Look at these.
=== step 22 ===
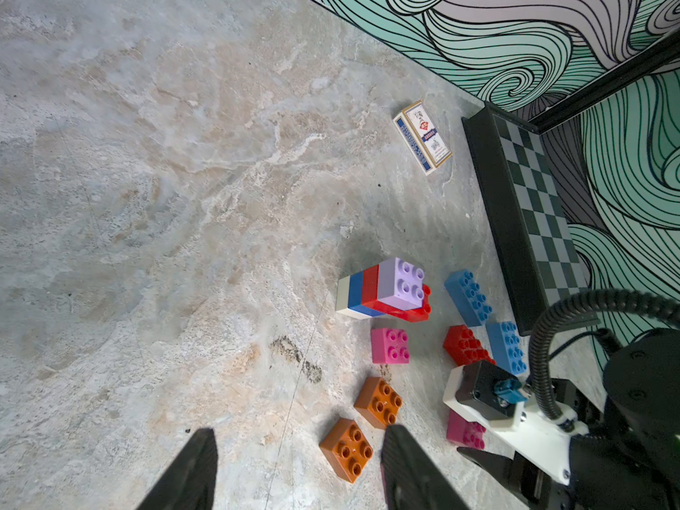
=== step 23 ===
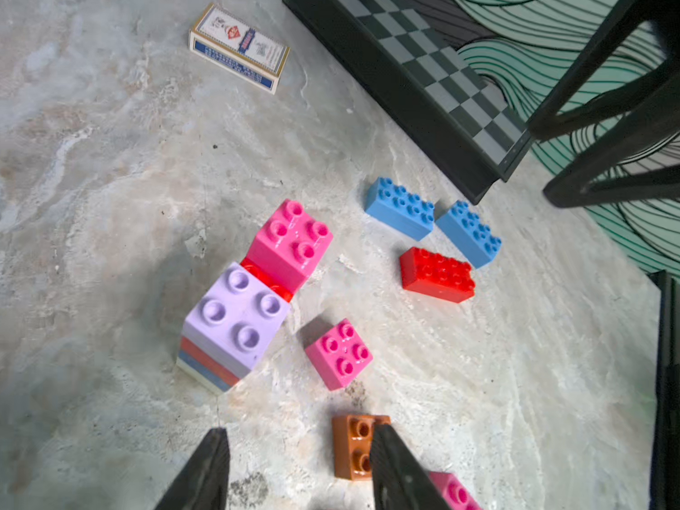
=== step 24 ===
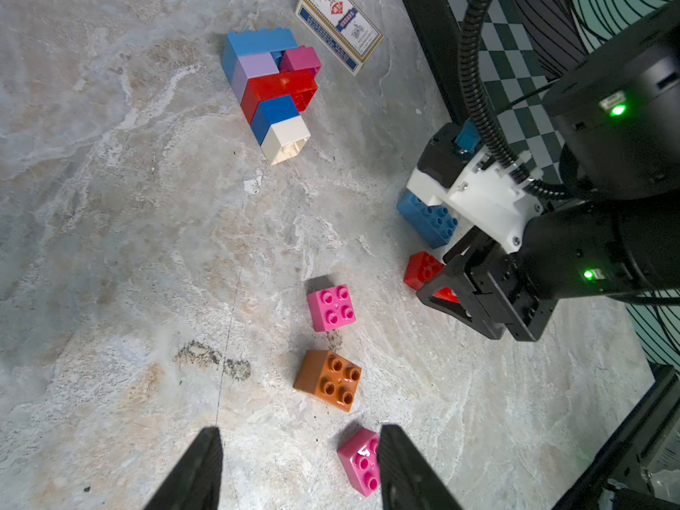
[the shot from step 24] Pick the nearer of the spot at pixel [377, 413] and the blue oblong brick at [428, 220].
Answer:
the spot at pixel [377, 413]
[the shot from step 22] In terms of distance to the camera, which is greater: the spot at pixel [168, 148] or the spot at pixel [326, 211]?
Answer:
the spot at pixel [326, 211]
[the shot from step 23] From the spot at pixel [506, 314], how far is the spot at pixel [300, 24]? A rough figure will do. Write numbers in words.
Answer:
forty-one centimetres
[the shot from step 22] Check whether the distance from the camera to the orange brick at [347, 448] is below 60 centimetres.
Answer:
yes
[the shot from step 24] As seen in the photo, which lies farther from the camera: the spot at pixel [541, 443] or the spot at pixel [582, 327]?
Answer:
the spot at pixel [582, 327]
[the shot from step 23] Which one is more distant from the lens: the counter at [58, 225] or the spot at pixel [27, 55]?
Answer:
the spot at pixel [27, 55]
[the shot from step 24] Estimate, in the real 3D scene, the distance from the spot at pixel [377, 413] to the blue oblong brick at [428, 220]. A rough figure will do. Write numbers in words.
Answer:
nineteen centimetres
